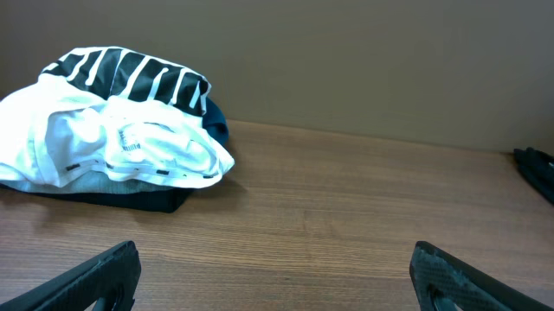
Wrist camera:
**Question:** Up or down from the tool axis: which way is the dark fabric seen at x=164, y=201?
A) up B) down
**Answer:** B

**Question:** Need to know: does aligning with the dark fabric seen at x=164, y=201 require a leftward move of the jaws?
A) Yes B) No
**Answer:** A

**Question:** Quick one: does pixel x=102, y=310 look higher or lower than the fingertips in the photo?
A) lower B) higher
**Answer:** A

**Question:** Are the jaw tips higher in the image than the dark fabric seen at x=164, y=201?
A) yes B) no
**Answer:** B

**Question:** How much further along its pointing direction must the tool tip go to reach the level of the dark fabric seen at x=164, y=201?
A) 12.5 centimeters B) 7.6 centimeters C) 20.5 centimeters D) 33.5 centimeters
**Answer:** C

